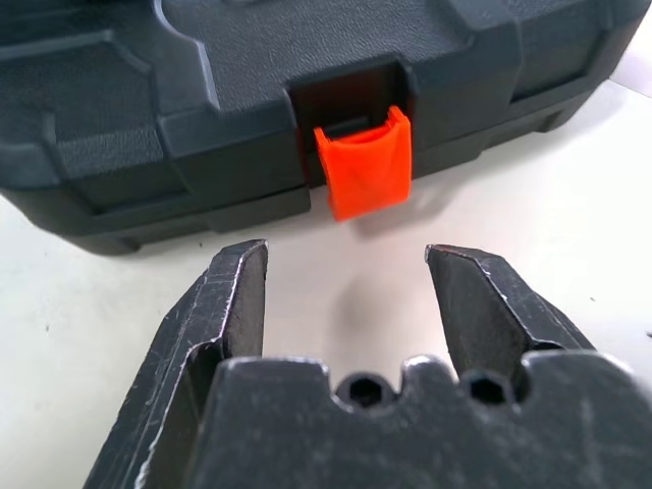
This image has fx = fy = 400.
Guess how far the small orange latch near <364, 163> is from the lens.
0.120 meters

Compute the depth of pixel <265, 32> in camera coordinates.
0.123 meters

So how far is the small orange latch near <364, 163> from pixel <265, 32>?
0.051 meters

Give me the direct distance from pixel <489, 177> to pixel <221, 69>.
0.109 meters

